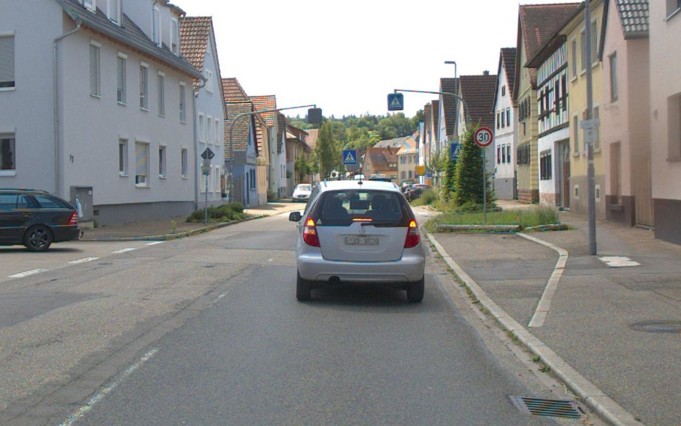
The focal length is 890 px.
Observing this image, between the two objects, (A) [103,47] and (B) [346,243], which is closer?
(B) [346,243]

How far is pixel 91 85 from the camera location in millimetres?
30096

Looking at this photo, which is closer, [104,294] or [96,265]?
[104,294]

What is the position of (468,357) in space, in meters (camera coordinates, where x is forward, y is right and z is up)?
(8.49, 1.18, -1.27)

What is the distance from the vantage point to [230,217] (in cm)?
3801

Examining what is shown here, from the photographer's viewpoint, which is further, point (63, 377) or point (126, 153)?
point (126, 153)

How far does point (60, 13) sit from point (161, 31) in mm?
12867

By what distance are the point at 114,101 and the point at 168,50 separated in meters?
8.81

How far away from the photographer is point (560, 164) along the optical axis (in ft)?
138

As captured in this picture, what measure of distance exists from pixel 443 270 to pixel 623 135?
12.2 m

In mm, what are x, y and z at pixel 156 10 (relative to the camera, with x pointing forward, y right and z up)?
(38493, -8031, 8439)

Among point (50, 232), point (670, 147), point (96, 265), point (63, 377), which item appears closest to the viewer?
point (63, 377)

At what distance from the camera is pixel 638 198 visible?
84.5 feet

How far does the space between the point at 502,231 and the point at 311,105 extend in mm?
27691

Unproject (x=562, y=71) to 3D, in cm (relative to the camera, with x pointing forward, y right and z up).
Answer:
(3888, 947, 578)

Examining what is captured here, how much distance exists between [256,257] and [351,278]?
754 cm

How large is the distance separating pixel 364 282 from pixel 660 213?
11137mm

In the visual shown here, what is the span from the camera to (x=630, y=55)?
2603cm

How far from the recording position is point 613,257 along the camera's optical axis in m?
16.6

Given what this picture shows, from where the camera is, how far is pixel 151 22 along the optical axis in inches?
1486

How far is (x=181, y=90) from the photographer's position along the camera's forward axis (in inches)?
1649

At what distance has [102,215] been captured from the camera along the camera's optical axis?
3125 cm

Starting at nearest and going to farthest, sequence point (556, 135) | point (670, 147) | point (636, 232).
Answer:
point (670, 147) < point (636, 232) < point (556, 135)
